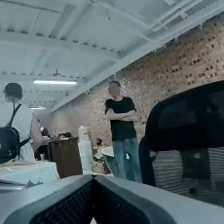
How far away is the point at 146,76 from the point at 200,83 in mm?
1077

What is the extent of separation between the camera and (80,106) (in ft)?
16.16

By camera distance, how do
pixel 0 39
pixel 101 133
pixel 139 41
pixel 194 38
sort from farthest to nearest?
pixel 101 133 > pixel 139 41 > pixel 194 38 > pixel 0 39

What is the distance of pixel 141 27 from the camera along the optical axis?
2393 millimetres

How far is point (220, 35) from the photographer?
1811 mm

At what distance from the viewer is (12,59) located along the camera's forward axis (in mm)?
2655

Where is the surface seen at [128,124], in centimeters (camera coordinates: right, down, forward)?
(22.9, 17.3, 208.8)

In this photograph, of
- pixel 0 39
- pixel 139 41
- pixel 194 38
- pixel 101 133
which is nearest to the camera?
pixel 0 39

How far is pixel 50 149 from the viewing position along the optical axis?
6.284 ft

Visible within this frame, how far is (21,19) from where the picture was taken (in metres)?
1.72

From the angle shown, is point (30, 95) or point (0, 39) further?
point (30, 95)

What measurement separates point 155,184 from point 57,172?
50.8cm

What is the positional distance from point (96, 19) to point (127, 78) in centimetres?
147.9

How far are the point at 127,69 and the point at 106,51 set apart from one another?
635 millimetres

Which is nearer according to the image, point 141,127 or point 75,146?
point 75,146

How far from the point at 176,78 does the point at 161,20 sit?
99.2 cm

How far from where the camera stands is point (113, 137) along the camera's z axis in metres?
2.08

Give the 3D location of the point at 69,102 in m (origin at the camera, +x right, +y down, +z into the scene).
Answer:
(-1.600, -0.349, 5.391)

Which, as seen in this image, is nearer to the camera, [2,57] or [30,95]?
[2,57]

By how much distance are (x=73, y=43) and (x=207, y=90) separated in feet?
9.23

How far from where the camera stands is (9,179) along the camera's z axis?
0.52 meters

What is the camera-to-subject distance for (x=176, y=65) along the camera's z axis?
241.7 centimetres

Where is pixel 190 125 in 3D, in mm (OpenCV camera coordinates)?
(226, 39, 402)
